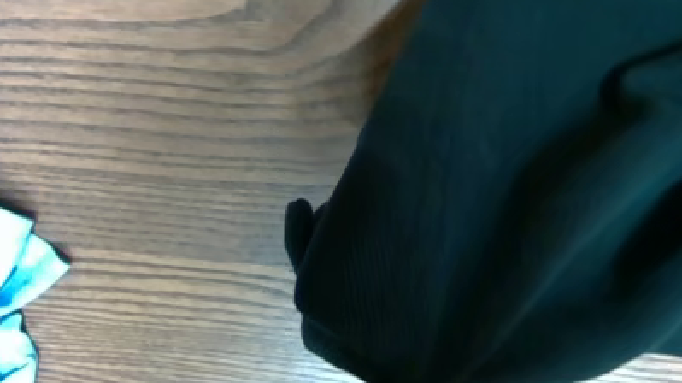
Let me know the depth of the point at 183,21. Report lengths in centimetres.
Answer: 24.0
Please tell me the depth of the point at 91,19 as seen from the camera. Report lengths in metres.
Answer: 0.246
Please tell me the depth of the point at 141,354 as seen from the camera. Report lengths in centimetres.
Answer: 29.5
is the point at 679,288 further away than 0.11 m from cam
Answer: yep
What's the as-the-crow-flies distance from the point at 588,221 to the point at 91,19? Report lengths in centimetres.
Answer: 22.4
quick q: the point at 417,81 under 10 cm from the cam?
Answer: nope
